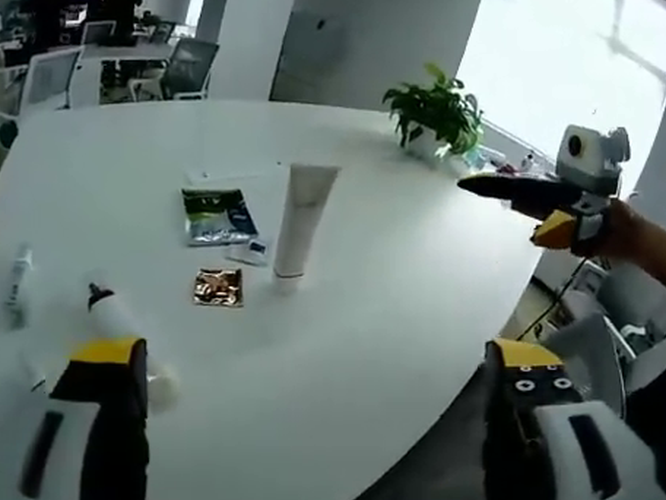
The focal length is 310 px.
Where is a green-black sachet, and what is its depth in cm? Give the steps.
Pixel: (215, 214)
Endpoints: (185, 218), (250, 214)
Apparent size = sqrt((250 - 185)^2 + (218 - 214)^2) = 65 px
Real size: about 11.2 cm
Distance = focal length * real size / apparent size = 310 * 11.2 / 65 = 53.4 cm
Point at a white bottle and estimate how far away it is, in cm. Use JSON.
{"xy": [120, 326], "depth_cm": 25.1}
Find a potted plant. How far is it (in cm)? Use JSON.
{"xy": [435, 116], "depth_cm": 102.3}
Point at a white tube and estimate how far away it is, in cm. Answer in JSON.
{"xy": [303, 221], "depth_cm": 34.6}
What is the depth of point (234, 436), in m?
0.224
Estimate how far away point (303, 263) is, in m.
0.385
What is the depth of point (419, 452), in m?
0.240
